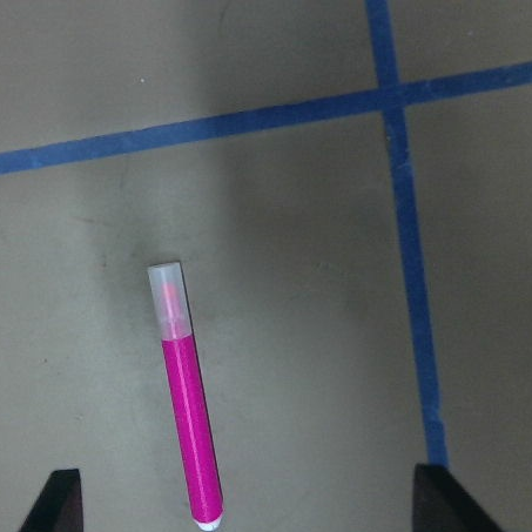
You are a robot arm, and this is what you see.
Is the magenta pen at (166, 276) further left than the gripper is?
yes
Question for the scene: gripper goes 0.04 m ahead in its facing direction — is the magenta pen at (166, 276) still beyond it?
yes
